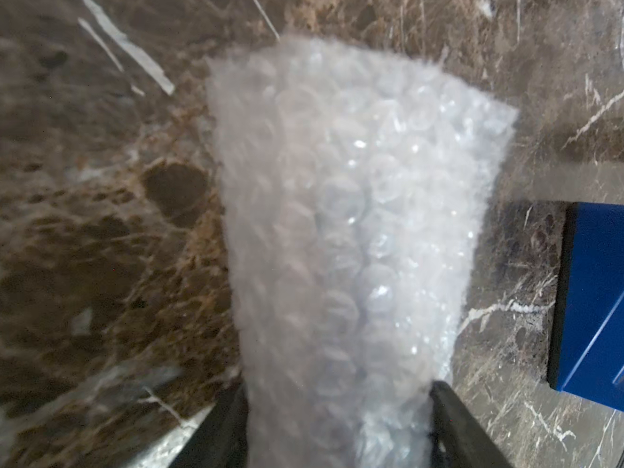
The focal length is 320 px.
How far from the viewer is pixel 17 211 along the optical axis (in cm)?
7.4

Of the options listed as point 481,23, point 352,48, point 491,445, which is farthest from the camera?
point 481,23

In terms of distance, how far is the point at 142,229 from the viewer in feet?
0.286

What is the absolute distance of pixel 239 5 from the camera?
0.092 m

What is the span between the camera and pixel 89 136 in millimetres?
79

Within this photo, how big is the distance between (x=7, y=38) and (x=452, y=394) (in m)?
0.130

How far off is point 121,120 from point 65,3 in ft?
0.081

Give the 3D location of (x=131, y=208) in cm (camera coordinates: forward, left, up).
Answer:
(8.5, 4.6, 0.6)

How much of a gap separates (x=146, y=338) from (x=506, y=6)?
22.8 centimetres

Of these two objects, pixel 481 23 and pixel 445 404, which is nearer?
pixel 445 404

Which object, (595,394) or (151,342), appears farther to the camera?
(595,394)

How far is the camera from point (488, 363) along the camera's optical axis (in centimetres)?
20.2

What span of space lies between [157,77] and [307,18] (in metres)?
0.053

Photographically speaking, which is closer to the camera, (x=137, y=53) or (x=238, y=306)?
(x=137, y=53)

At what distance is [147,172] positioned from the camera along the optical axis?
0.086m

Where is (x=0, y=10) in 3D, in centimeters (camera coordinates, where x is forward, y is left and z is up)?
(6.8, 6.4, 4.3)

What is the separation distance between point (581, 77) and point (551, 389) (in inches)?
9.98

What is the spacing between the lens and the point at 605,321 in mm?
227

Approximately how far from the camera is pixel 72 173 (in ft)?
0.256

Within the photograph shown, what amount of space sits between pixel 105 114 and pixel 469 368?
0.211m

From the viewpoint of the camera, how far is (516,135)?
0.617 ft

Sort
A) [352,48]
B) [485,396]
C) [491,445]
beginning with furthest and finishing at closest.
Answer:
[485,396] → [352,48] → [491,445]

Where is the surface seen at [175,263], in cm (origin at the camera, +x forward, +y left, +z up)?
(9.3, 3.8, -0.7)
